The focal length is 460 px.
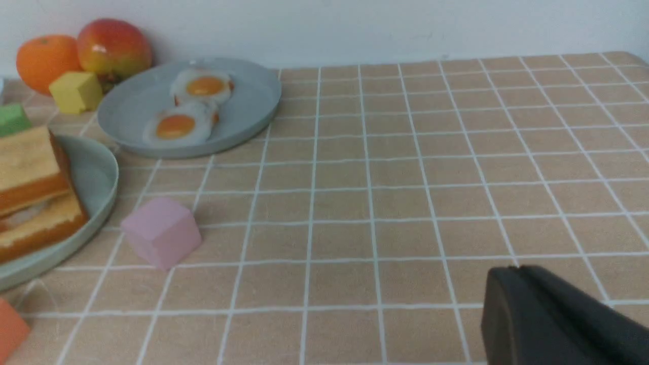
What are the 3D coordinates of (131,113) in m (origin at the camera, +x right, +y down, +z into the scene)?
(-0.213, -0.081, 0.485)

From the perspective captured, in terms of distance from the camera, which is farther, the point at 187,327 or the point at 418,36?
the point at 418,36

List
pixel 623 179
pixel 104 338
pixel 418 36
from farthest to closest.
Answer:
1. pixel 418 36
2. pixel 623 179
3. pixel 104 338

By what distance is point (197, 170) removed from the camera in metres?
0.417

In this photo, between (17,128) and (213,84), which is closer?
(17,128)

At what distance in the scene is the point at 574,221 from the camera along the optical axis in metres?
0.346

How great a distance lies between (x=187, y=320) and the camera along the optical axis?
11.52 inches

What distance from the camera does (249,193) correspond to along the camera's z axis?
1.272 feet

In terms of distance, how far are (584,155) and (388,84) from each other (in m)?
0.216

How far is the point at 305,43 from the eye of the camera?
1.829 feet

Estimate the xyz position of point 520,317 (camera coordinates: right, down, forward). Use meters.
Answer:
(0.036, 0.025, 0.089)

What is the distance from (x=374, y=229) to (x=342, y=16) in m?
0.299

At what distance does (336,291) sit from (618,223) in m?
0.216

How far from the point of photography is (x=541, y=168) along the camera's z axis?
1.298 feet

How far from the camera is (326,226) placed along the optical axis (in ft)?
1.158

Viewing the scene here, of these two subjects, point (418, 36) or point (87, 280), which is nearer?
point (87, 280)

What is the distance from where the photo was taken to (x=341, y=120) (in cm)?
47.2

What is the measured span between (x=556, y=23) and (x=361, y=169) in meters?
0.324

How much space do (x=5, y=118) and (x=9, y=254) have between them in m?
0.170

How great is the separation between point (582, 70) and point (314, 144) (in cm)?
32.5

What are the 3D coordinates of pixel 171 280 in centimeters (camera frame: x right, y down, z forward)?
(-11.3, 6.2, 31.9)

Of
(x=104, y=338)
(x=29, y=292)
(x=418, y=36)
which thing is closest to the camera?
(x=104, y=338)

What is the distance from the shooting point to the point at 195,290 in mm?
311
